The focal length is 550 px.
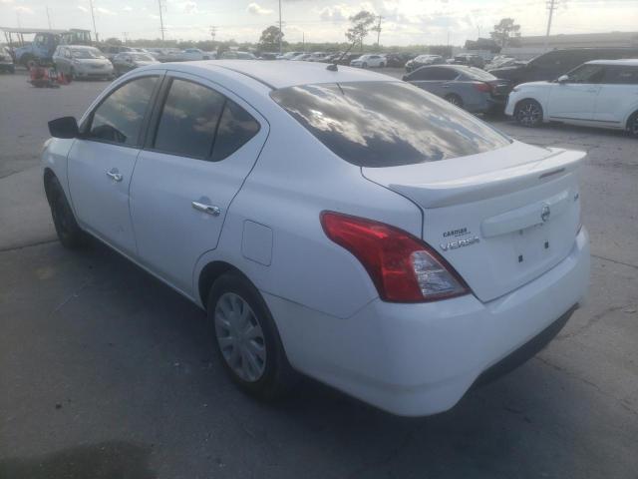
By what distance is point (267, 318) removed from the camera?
2.65 meters

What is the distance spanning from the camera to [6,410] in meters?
2.93

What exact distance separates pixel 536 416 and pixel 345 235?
153 centimetres

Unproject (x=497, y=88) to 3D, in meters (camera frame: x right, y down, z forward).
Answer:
(4.66, -3.94, 14.45)

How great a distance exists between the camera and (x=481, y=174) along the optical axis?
2.49 m

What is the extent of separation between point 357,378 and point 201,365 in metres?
1.38

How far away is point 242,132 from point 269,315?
99cm

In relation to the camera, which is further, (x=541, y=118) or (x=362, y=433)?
(x=541, y=118)

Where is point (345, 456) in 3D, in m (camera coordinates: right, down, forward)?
(0.12, 1.02, 2.62)

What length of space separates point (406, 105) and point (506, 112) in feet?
37.8

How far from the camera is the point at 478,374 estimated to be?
7.61 ft

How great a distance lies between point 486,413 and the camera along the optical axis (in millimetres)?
2910

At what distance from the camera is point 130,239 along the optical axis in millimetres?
3783

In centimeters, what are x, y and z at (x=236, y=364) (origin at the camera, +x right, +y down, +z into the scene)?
(-45, 68, 304)

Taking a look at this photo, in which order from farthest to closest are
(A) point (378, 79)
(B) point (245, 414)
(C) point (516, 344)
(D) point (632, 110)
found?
(D) point (632, 110)
(A) point (378, 79)
(B) point (245, 414)
(C) point (516, 344)

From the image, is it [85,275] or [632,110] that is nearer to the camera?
[85,275]

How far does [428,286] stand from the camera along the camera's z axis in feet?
7.13

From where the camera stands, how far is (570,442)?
8.86ft

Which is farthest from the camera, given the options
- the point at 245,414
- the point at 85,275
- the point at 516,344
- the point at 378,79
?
the point at 85,275

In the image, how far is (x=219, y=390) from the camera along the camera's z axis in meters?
3.11

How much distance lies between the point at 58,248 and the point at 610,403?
4.70 meters

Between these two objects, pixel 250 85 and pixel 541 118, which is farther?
pixel 541 118

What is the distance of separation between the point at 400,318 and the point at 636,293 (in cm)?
304
